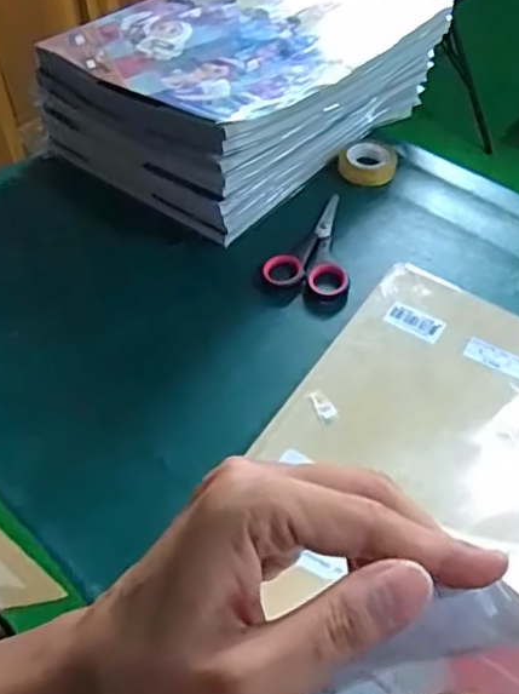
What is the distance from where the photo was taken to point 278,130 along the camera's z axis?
475mm

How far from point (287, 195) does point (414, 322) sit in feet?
0.522

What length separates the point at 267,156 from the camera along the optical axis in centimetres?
48.4

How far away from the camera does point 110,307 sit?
49.9 cm

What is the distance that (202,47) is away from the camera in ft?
1.728

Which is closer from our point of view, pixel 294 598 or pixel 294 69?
pixel 294 598

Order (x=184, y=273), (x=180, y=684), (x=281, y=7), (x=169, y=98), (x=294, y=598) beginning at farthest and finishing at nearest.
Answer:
(x=281, y=7) > (x=184, y=273) > (x=169, y=98) > (x=294, y=598) > (x=180, y=684)

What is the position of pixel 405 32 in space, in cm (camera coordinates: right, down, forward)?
(12.1, -25.9, 53.1)

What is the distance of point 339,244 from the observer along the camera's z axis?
510 millimetres

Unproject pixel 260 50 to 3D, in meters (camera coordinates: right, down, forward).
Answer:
(0.001, -0.236, 0.521)

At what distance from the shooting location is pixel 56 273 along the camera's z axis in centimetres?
52.1

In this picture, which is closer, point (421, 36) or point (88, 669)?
point (88, 669)

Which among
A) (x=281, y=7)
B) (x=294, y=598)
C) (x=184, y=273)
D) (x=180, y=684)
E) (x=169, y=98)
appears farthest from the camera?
(x=281, y=7)

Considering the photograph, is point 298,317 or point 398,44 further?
point 398,44

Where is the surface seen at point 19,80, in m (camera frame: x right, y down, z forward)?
(-0.541, -0.603, 1.519)

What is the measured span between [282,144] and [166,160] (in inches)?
3.38

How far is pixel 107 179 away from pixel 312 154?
174 mm

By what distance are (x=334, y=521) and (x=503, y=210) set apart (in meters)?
0.387

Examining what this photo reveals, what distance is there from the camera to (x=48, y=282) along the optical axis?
1.692 ft

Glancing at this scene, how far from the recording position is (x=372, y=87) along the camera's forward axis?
0.545 metres

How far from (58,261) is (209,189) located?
0.444 ft

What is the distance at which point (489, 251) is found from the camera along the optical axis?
1.639 feet

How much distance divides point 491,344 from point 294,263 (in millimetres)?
146
